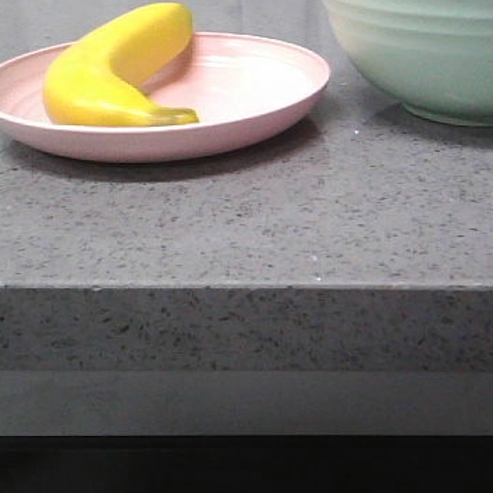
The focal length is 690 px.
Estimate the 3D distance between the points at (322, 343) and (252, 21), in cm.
64.9
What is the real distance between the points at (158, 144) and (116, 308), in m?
0.089
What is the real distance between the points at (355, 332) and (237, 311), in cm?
4.5
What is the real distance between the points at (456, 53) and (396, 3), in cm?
3.8
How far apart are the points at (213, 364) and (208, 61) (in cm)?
27.6
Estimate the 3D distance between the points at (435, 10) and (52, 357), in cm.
22.5
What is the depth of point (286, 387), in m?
0.294
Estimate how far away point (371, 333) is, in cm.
25.9
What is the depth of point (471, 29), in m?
0.324
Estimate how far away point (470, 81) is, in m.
0.342
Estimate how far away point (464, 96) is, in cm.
35.2
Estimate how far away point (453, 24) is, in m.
0.325
